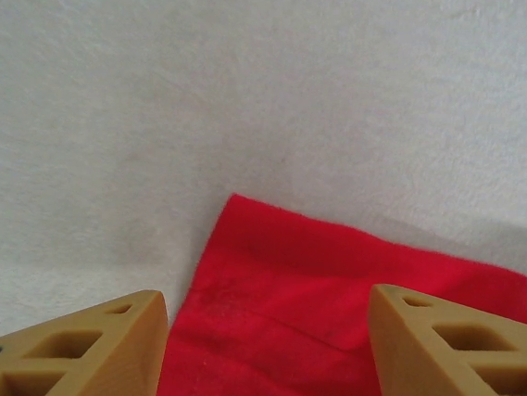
the red cloth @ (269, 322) distance (gripper tips) = 0.02 metres
